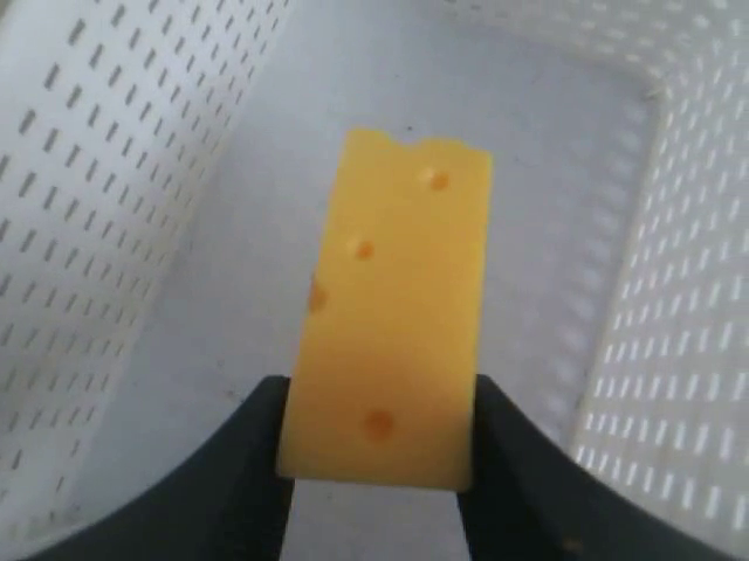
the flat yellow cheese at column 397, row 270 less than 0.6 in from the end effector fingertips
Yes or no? no
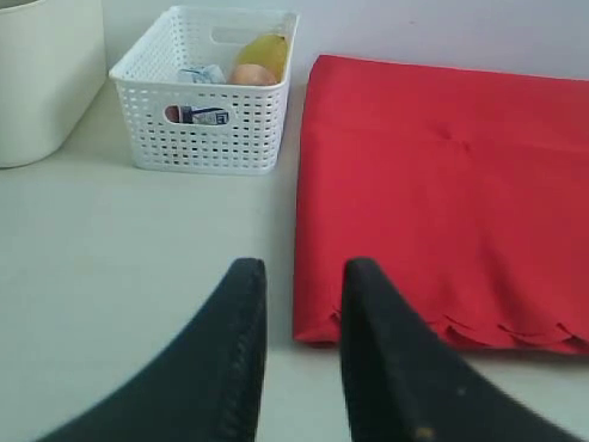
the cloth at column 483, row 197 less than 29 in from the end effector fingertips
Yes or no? yes
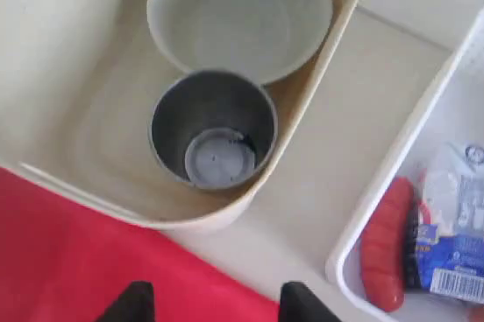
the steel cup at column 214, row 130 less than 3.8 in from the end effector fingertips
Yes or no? no
